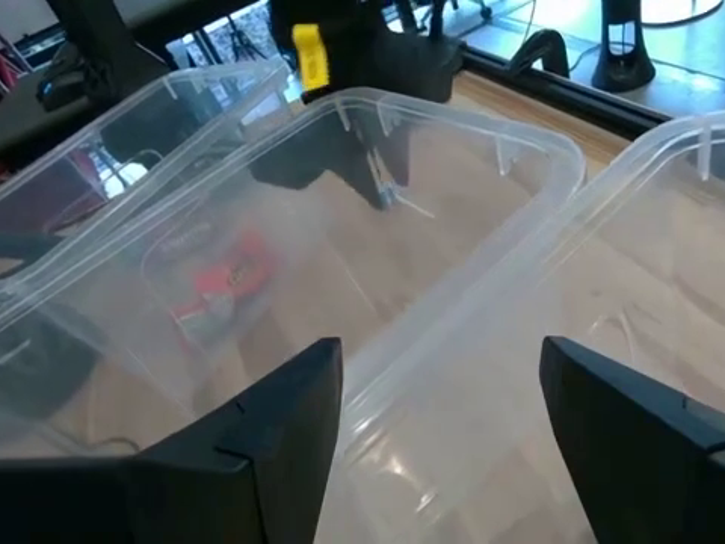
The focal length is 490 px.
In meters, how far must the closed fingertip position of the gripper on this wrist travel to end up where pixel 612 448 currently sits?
0.041

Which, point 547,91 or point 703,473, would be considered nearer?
point 703,473

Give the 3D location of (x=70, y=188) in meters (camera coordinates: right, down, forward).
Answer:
(-0.250, -0.072, 0.438)

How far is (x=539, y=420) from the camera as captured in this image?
0.851 ft

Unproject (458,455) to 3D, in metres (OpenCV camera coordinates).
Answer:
(0.053, 0.100, 0.264)

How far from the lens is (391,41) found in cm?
31.3

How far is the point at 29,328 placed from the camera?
250 millimetres

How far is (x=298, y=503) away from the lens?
76 mm

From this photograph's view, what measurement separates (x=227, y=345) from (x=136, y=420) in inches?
3.32

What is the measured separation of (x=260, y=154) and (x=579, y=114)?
1.011 ft

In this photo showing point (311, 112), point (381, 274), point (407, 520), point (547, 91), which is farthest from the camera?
point (547, 91)

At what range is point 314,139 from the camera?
0.335 metres

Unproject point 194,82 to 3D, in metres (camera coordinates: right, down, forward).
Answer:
(-0.157, -0.178, 0.472)

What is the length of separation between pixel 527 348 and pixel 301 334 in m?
0.171

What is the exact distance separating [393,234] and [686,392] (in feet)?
0.818

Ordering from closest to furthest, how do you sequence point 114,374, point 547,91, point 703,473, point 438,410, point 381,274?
1. point 703,473
2. point 438,410
3. point 381,274
4. point 114,374
5. point 547,91

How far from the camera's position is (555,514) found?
0.738 ft

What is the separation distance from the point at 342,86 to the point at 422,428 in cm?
22.7

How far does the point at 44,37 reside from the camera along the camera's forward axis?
2.403m

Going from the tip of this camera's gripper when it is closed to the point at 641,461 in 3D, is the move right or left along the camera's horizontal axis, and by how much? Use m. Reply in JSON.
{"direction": "right", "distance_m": 0.020}

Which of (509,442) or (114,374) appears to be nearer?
(509,442)

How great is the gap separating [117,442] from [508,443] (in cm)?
28.4

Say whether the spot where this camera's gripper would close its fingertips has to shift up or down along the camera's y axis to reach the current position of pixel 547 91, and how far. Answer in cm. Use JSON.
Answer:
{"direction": "up", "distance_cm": 20.1}

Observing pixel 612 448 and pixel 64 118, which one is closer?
pixel 612 448

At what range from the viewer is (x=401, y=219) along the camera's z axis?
43.3 centimetres

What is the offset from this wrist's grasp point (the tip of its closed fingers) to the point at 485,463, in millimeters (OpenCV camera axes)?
(46, 83, 148)

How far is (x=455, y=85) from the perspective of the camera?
0.583 meters
